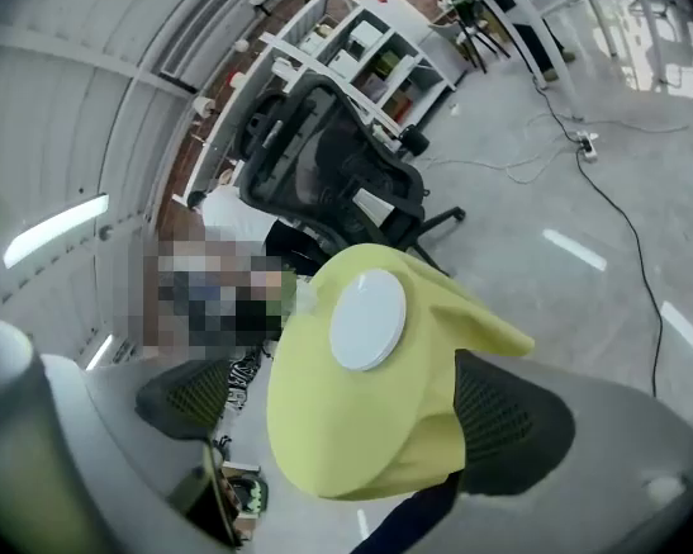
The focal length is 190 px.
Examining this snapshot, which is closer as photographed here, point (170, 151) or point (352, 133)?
point (352, 133)

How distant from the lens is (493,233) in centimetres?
81.0

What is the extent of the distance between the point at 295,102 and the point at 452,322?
0.67 metres

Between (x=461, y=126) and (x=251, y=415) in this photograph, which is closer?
(x=461, y=126)

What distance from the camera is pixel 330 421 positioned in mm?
257

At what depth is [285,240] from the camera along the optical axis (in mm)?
1513

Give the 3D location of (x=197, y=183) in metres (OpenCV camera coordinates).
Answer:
(-1.683, -1.028, 1.659)

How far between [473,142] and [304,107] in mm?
1328

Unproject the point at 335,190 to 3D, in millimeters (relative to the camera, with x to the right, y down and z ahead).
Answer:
(-43, -338, 707)

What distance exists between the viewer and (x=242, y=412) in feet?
8.02

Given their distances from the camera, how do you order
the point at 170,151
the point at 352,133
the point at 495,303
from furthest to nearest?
1. the point at 170,151
2. the point at 495,303
3. the point at 352,133

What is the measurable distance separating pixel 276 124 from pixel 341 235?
1.616 feet

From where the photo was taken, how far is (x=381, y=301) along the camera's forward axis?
27.2 cm

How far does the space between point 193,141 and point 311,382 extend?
3.10 m

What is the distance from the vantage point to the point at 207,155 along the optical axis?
1488mm

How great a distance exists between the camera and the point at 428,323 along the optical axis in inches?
8.69

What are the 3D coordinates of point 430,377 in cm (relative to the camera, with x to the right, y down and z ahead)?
(9.1, 11.0, 19.2)

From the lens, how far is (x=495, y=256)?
76.7cm

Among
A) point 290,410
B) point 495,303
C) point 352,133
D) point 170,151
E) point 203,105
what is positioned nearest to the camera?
point 290,410

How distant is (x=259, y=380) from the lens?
2.45m

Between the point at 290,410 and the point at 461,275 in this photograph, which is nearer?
the point at 290,410

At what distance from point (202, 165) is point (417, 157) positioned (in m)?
2.26

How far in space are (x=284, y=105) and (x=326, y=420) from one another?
0.76m
